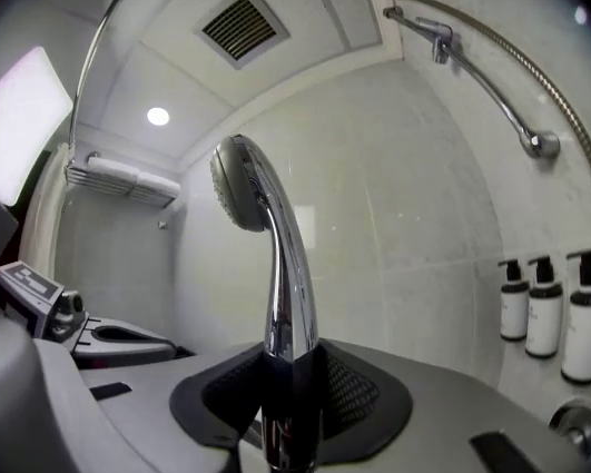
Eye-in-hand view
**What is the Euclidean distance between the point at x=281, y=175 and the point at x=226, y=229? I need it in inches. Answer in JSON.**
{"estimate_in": 12.9}

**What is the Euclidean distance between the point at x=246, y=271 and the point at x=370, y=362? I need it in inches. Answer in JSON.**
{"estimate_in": 23.4}

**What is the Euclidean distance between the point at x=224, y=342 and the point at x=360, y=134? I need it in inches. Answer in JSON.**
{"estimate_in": 37.6}

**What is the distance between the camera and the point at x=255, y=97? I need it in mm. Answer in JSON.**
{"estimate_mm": 696}

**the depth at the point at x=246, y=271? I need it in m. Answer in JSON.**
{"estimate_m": 0.607}

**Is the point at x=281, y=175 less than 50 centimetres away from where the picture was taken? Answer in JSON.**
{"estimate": false}

